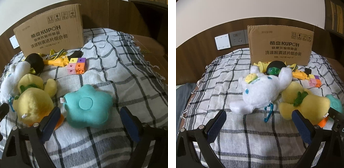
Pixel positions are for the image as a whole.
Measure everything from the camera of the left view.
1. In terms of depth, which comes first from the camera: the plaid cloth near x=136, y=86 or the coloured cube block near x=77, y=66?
plaid cloth
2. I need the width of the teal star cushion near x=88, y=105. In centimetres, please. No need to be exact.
7
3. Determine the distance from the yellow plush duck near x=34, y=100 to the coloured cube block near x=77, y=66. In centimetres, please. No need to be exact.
12
